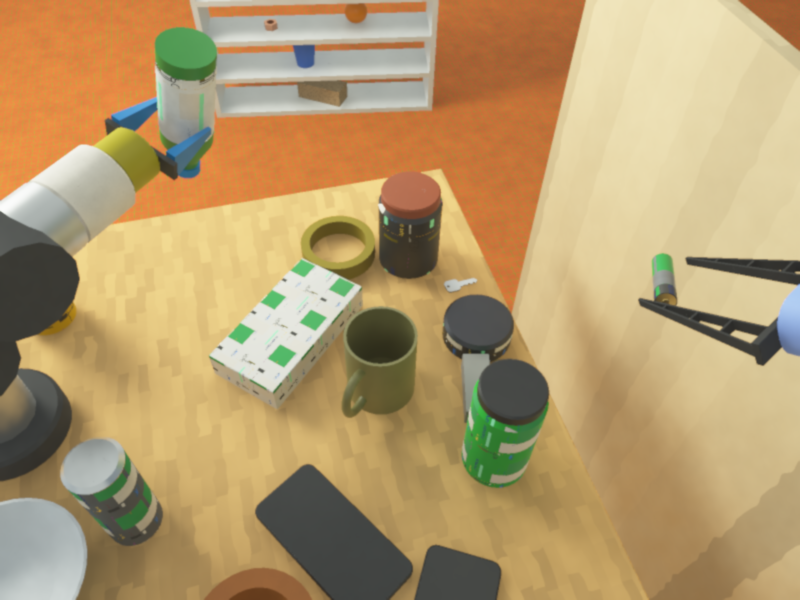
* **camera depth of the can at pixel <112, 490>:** 564 millimetres
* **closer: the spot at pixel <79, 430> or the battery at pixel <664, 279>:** the battery at pixel <664, 279>
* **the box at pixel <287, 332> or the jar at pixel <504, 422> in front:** the jar
